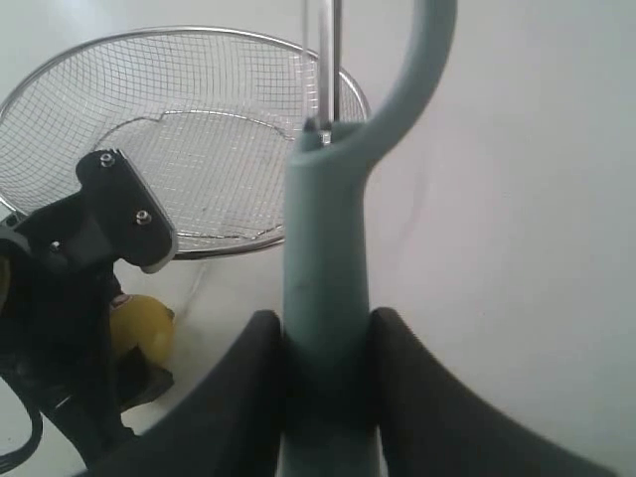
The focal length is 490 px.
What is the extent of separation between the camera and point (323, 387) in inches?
3.99

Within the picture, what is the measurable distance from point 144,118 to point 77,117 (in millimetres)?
61

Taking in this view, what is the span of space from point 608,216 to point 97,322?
345 millimetres

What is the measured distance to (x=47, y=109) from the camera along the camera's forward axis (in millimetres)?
451

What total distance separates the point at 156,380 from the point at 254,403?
0.262 meters

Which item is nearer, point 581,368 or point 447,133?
point 581,368

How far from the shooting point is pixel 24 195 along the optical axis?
0.423 m

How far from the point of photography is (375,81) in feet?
1.499

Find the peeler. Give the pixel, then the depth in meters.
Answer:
[323,249], 0.101 meters

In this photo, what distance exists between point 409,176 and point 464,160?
0.153 ft

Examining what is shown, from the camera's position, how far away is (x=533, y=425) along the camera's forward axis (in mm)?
296

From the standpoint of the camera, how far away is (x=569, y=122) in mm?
408

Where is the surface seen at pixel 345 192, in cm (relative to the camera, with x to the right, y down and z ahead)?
(0.6, -0.6, 10.3)

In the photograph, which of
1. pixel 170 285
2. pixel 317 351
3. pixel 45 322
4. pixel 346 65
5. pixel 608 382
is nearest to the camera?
pixel 317 351

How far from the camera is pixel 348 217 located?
103 millimetres

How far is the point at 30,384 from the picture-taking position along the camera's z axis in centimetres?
22.4

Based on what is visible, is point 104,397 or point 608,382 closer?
point 104,397

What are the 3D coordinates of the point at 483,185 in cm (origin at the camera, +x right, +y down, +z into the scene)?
(13.2, -2.7, 38.9)
